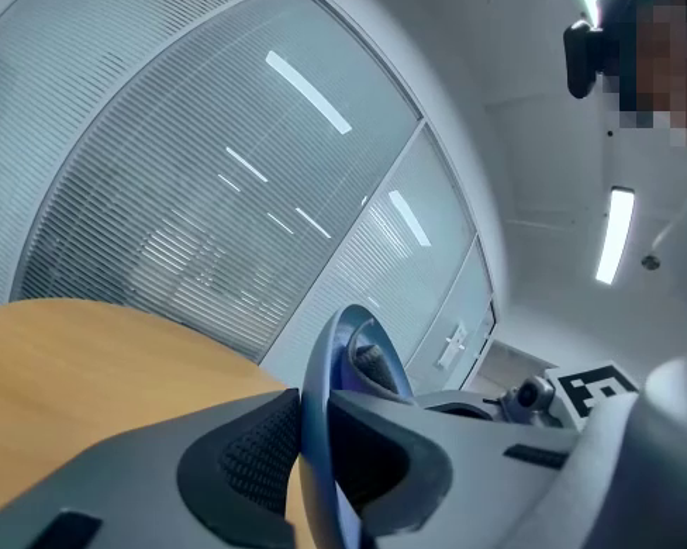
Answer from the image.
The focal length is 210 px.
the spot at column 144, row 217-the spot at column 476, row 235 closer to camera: the spot at column 144, row 217
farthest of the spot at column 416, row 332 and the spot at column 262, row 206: the spot at column 416, row 332
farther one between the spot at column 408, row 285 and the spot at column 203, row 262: the spot at column 408, row 285
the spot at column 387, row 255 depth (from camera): 115.0 cm
